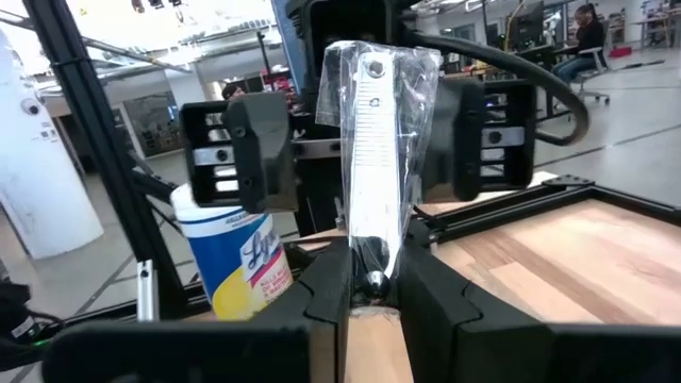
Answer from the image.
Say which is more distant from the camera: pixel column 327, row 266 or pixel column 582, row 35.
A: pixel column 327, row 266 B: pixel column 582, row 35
B
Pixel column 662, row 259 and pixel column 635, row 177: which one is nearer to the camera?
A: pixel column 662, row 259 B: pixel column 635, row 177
A
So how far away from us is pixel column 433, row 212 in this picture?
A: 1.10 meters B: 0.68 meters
B
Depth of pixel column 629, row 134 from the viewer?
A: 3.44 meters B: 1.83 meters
A
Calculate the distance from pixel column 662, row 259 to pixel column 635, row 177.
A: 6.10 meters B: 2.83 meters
B
